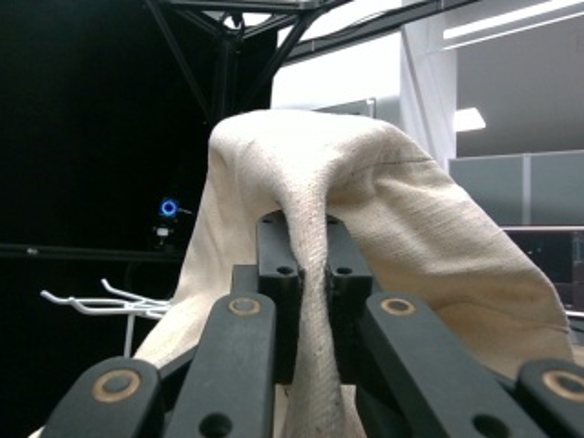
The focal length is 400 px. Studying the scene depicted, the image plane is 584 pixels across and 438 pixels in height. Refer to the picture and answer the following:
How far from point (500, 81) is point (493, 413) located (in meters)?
3.434

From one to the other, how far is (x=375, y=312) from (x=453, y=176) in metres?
2.193

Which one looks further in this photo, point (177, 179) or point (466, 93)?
point (466, 93)

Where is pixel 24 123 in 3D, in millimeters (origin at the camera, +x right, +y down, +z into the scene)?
(-809, -290, 1135)

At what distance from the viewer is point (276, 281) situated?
8.2 cm

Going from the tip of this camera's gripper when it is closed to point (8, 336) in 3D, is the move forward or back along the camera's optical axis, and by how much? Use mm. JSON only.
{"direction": "forward", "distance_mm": 1002}

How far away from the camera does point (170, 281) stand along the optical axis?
160.6 cm

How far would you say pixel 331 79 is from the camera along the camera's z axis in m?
1.730

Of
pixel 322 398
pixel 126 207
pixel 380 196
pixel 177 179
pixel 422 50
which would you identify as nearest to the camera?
pixel 322 398

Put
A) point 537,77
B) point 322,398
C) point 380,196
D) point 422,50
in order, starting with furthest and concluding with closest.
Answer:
point 537,77 > point 422,50 > point 380,196 > point 322,398

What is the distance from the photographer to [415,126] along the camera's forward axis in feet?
5.706

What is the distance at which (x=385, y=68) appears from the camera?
1.624 metres

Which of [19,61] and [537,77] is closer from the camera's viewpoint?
[19,61]

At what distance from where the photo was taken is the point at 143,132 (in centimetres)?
149.4

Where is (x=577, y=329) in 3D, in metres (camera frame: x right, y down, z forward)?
(1.118, 0.435, 1.639)

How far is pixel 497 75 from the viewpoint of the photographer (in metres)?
2.909

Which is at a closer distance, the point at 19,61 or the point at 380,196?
the point at 380,196

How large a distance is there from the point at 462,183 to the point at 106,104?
66.63 inches

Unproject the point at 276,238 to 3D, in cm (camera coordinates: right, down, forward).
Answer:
(-0.4, 0.5, 9.9)

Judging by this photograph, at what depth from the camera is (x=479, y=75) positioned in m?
2.916

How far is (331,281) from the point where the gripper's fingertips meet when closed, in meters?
0.031

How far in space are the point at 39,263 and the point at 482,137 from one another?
3840 mm

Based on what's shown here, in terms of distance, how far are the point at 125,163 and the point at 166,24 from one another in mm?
567

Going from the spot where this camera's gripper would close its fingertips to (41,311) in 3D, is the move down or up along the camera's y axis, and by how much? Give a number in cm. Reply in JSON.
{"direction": "down", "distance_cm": 28.5}

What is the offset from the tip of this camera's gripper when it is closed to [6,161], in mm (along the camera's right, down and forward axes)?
(-838, -175, 984)

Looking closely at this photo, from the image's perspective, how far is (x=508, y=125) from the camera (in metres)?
3.639

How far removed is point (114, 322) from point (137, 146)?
0.660 m
